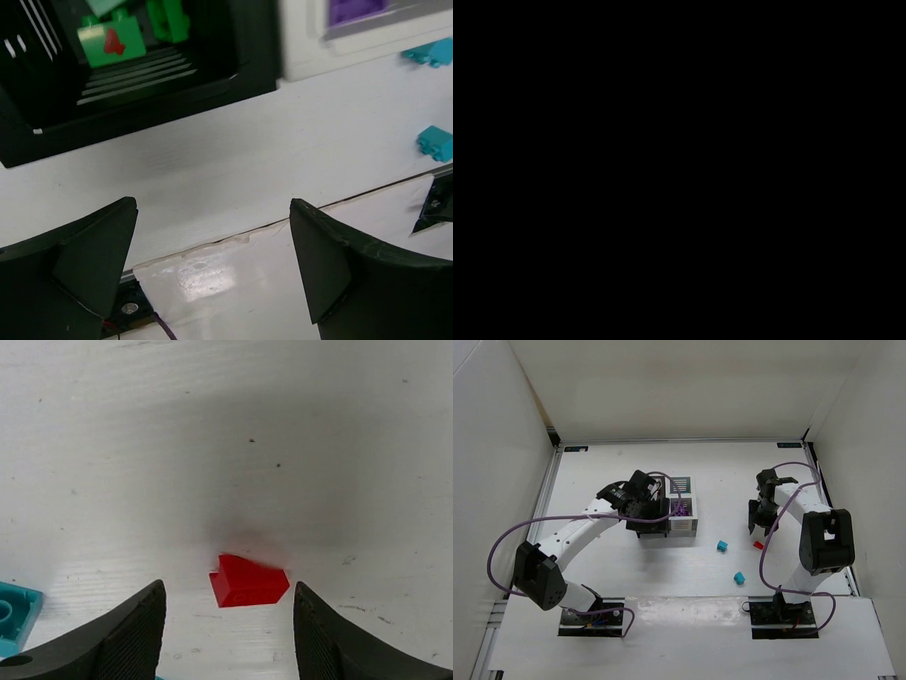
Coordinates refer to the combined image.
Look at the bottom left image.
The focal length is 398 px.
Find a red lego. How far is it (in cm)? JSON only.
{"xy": [246, 582], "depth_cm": 18.0}
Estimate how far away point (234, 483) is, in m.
0.16
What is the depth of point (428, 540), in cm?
17.5
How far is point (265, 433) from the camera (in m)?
0.14
